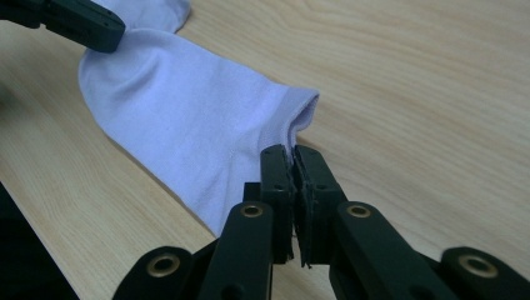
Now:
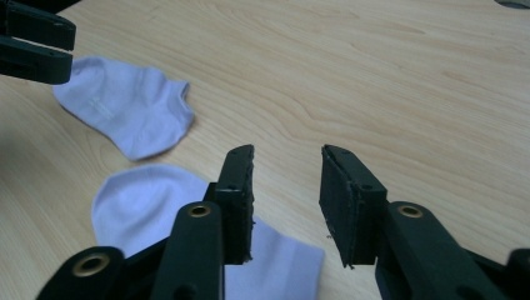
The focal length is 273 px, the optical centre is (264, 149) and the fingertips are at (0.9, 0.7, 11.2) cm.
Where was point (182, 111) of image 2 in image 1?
[179, 2]
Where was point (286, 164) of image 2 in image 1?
[281, 51]
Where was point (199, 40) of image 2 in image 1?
out of view
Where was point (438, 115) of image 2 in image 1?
[444, 6]
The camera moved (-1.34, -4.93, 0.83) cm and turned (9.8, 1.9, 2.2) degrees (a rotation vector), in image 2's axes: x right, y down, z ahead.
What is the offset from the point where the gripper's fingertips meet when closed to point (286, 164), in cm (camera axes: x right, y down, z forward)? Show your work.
In image 1: (281, 51)
Lens distortion: small
Corrected for the turn = (281, 51) rotated by (-9.8, -1.9, -2.2) degrees = (269, 101)
Parallax in y = 101 - 164 = -63 px
Pixels from centre = 101 - 149 = -48 px
Depth = (focal length · move down - pixels from centre · move ahead) / parallax = (273 · (-4.93) - (-48) · 0.83) / (-63) = (-1345.89 - (-39.84)) / (-63) = -1306.05 / (-63) = 20.7 cm
Right of the camera = (x - centre x) · depth / focal length = (286 - 264) · 20.7 / 273 = 1.7 cm
Down from the camera = (y - centre y) · depth / focal length = (164 - 149) · 20.7 / 273 = 1.1 cm
From the fingertips = (right, down, depth) - fingertips = (1.7, 1.1, 20.7) - (0.9, 0.7, 11.2) = (0.8, 0.4, 9.5) cm
If I closed now, would that point be between the fingertips? no
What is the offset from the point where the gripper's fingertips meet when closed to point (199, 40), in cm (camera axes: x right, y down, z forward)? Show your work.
In image 1: out of view, so can't triangulate
Depth by eye ≈ 32.3 cm
Right of the camera ≈ -7.8 cm
Down from the camera ≈ -13.0 cm
From the fingertips = (right, down, depth) - fingertips = (-7.8, -13.0, 32.3) - (0.9, 0.7, 11.2) = (-8.7, -13.7, 21.1) cm
If I closed now, would that point be between the fingertips? no
